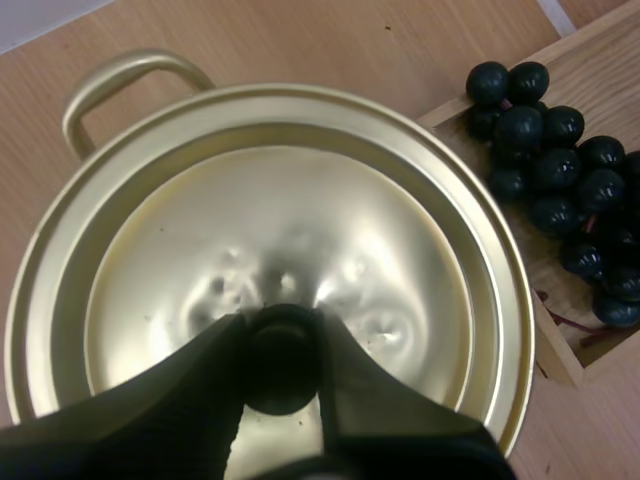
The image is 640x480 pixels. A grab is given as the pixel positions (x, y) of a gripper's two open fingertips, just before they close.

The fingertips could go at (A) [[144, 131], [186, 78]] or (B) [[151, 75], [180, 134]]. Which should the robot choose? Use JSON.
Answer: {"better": "B", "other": "finger_hits_object"}

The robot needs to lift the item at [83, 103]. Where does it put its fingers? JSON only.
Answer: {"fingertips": [[82, 173], [216, 70]]}

